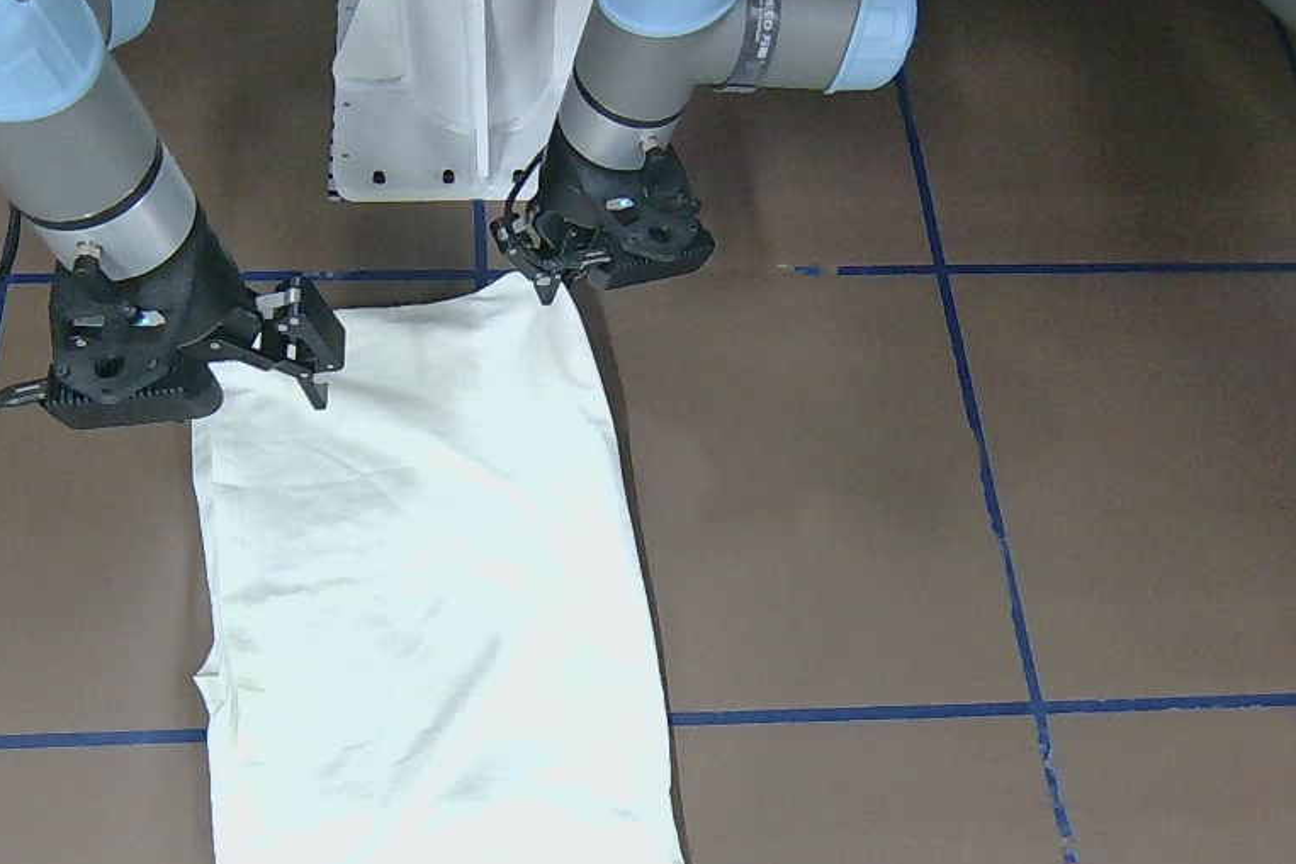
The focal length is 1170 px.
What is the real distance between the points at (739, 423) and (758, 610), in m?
0.17
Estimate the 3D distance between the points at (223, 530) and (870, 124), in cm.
69.5
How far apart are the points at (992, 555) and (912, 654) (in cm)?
10.8
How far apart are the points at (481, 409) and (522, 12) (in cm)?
32.6
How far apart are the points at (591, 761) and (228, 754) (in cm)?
24.7
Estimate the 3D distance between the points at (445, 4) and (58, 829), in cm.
68.6
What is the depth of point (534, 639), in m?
0.85
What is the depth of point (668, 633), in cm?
86.4
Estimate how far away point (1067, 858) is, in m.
0.81
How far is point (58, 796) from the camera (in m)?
0.80
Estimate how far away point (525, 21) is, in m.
0.96
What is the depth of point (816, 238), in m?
1.03
